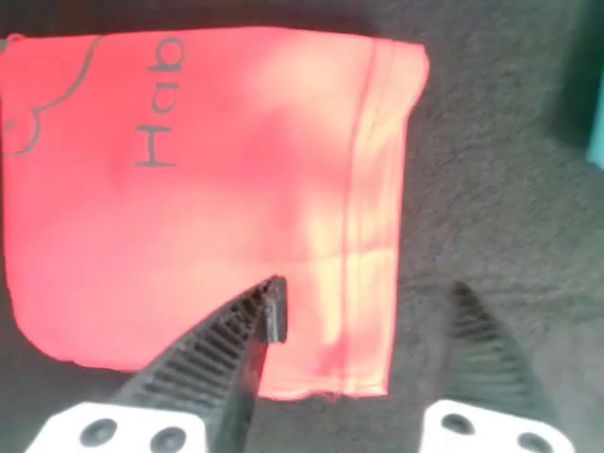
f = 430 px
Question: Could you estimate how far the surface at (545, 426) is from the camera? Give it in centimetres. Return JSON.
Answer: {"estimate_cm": 7.7}

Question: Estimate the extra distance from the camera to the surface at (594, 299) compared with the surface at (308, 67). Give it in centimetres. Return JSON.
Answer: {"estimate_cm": 3.7}

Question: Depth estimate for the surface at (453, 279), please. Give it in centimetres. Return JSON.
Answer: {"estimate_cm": 20.3}

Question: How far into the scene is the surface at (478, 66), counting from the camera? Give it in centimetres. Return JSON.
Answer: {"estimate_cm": 18.4}

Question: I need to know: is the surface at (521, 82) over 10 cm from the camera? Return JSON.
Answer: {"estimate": true}

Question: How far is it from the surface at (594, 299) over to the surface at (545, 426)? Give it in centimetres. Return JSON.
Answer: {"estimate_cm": 15.5}

